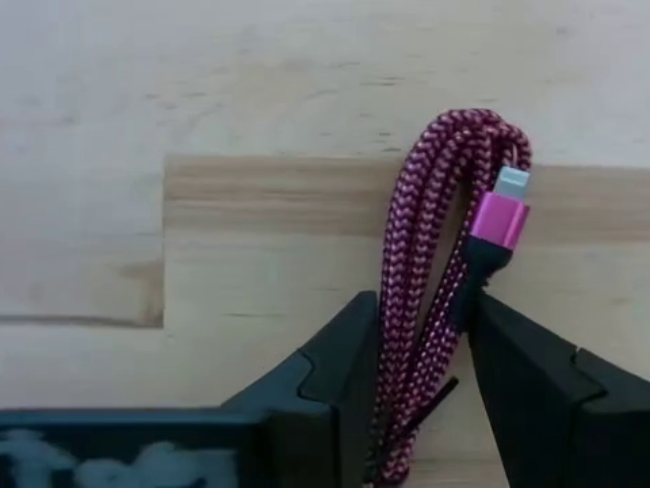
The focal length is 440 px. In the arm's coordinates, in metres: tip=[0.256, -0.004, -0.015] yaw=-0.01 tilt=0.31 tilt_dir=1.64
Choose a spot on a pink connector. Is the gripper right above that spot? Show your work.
Pink connector: at (499, 216)
Where the gripper would land: (433, 317)
Offset right in the image: about 0.014 m
Offset up in the image: about 0.025 m
Image right, in the arm's axes = (cos(yaw), sin(yaw)) = (cos(-0.01), sin(-0.01)) = (1.000, -0.010)
Image up, in the arm's axes = (-sin(yaw), cos(yaw)) = (0.010, 1.000)
Move = offset right * image right + offset up * image up = 0.014 * (1.000, -0.010) + 0.025 * (0.010, 1.000) = (0.014, 0.025) m
Target = tip + move = (0.256, -0.004) + (0.014, 0.025) = (0.270, 0.021) m
Distance to move = sqrt(0.014^2 + 0.025^2) = 0.029 m
Lined up (within 0.02 m)? 0.029 >= 0.02, so no
